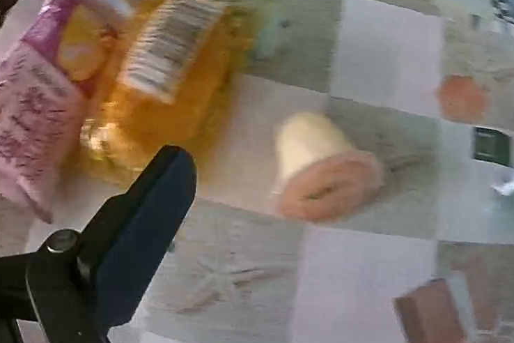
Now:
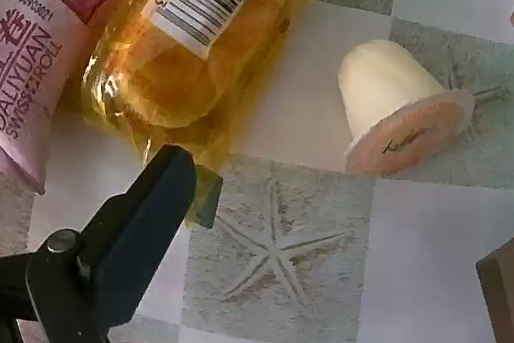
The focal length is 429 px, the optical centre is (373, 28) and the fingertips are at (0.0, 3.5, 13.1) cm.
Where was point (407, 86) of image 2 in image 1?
[325, 147]
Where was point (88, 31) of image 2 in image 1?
[87, 95]
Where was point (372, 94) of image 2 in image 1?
[294, 152]
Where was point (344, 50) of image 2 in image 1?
[281, 119]
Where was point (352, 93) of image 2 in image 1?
[283, 153]
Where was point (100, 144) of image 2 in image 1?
[97, 187]
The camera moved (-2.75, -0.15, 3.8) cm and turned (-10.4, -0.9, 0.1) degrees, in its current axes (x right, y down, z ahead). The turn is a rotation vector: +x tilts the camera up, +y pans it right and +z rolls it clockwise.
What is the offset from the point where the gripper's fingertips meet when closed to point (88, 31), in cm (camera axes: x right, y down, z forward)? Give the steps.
In image 1: (87, 95)
Lens distortion: too large to triangulate
Depth by eye ≈ 11.5 cm
Right of the camera ≈ -9.1 cm
Down from the camera ≈ 0.1 cm
Offset = (right, down, depth) - fingertips = (-9.1, 0.1, 11.5) - (0.0, 3.5, 13.1) = (-9.1, -3.4, -1.6) cm
Between the fingers? no
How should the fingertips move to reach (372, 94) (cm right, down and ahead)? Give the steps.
In image 1: (294, 152)
Lens distortion: small
Without the rotation = (294, 152) rotated by (10.4, 0.9, -0.1) degrees = (304, 71)
Disparity in x = 304 - 372 = -68 px
Pixels from centre = 304 - 373 = -69 px
Depth = (focal length * move right - pixels from centre * move ahead) / disparity = (429 * (-2.75) - (-69) * 3.8) / (-68) = (-1179.75 - (-262.2)) / (-68) = -917.55 / (-68) = 13.5 cm
Right of the camera = (x - centre x) * depth / focal length = (372 - 373) * 13.5 / 429 = 0.0 cm
Down from the camera = (y - centre y) * depth / focal length = (94 - 28) * 13.5 / 429 = 2.1 cm
Offset = (right, down, depth) - fingertips = (0.0, 2.1, 13.5) - (0.0, 3.5, 13.1) = (0.0, -1.4, 0.4) cm
Between the fingers? maybe
